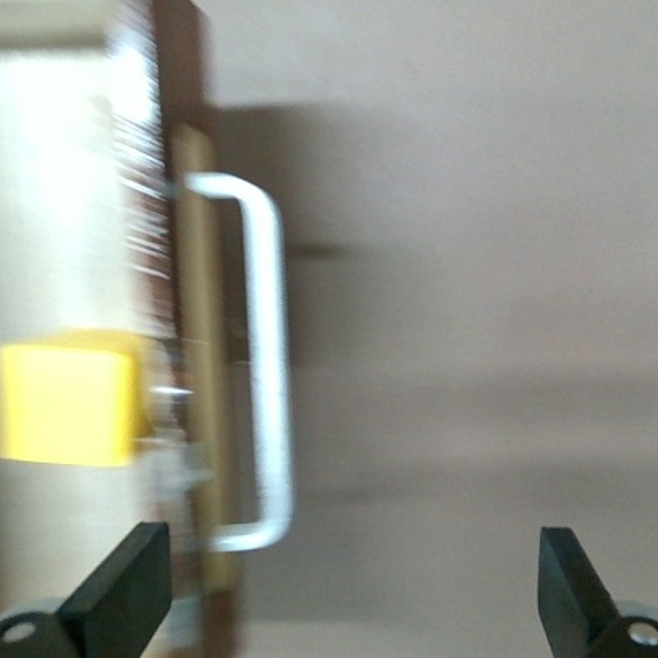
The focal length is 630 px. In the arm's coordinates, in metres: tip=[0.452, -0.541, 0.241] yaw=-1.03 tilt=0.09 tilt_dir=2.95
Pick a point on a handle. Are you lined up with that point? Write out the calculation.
Handle: at (274, 377)
Going straight down, the gripper lands at: (404, 336)
Error right in the picture ≈ -0.049 m
Error up in the picture ≈ 0.014 m (as if seen from straight overhead; perspective puts the point's pixel below the landing spot)
Picture right, in the arm's axes = (cos(yaw), sin(yaw)) = (cos(-1.03), sin(-1.03)) = (0.515, -0.857)
Picture up, in the arm's axes = (-sin(yaw), cos(yaw)) = (0.857, 0.515)
Move = error right × picture right + error up × picture up = -0.049 × (0.515, -0.857) + 0.014 × (0.857, 0.515) = (-0.013, 0.049) m
Goal = tip + move = (0.452, -0.541) + (-0.013, 0.049) = (0.439, -0.492) m
Distance to move = √((-0.013)² + 0.049²) = 0.051 m
Lined up (within 0.02 m)? 0.051 ≥ 0.02, so no
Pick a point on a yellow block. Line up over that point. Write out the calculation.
Yellow block: at (65, 388)
Going straight down, the gripper lands at: (404, 336)
Error right in the picture ≈ -0.118 m
Error up in the picture ≈ 0.021 m (as if seen from straight overhead; perspective puts the point's pixel below the landing spot)
Picture right, in the arm's axes = (cos(yaw), sin(yaw)) = (cos(-1.03), sin(-1.03)) = (0.515, -0.857)
Picture up, in the arm's axes = (-sin(yaw), cos(yaw)) = (0.857, 0.515)
Move = error right × picture right + error up × picture up = -0.118 × (0.515, -0.857) + 0.021 × (0.857, 0.515) = (-0.043, 0.112) m
Goal = tip + move = (0.452, -0.541) + (-0.043, 0.112) = (0.409, -0.429) m
Distance to move = √((-0.043)² + 0.112²) = 0.120 m
Lined up before the move (within 0.02 m)? 0.120 ≥ 0.02, so no
